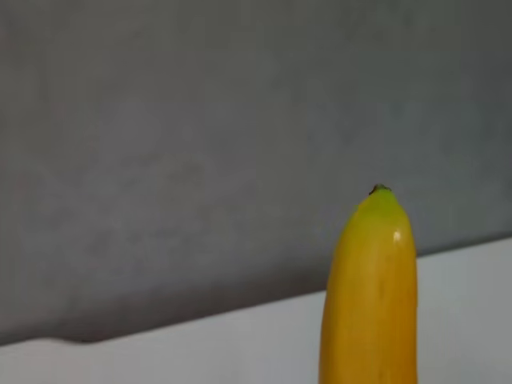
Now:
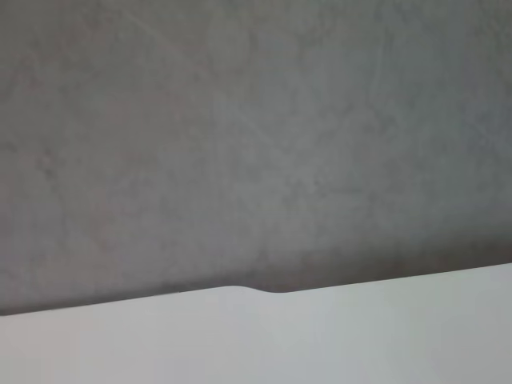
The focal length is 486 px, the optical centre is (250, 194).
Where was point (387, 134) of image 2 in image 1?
[206, 171]
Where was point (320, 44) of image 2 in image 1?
[126, 87]
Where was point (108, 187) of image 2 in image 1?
out of view
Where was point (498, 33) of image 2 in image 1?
[302, 78]
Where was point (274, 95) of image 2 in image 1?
[82, 136]
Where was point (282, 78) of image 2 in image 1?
[88, 119]
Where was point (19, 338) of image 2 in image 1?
out of view
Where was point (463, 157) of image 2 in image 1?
[280, 189]
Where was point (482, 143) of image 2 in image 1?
[297, 177]
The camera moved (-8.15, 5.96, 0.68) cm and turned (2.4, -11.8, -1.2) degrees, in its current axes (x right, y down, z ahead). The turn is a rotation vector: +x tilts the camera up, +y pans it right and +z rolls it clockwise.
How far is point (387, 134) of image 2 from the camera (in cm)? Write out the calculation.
Match in image 1: (206, 171)
Lens distortion: small
Without the rotation = (206, 171) rotated by (-2.4, 11.8, 1.2) degrees = (307, 192)
Parallax in x = 307 - 387 = -80 px
Pixels from centre = 307 - 250 = 57 px
Depth = (focal length * move right - pixels from centre * move ahead) / parallax = (486 * (-8.15) - 57 * 0.68) / (-80) = (-3960.9 - 38.76) / (-80) = -3999.66 / (-80) = 50.0 cm
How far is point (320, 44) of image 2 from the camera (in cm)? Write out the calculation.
Match in image 1: (126, 87)
Lens distortion: small
Without the rotation = (126, 87) rotated by (-2.4, 11.8, 1.2) degrees = (231, 110)
Parallax in x = 231 - 320 = -89 px
Pixels from centre = 231 - 250 = -19 px
Depth = (focal length * move right - pixels from centre * move ahead) / parallax = (486 * (-8.15) - (-19) * 0.68) / (-89) = (-3960.9 - (-12.92)) / (-89) = -3947.98 / (-89) = 44.4 cm
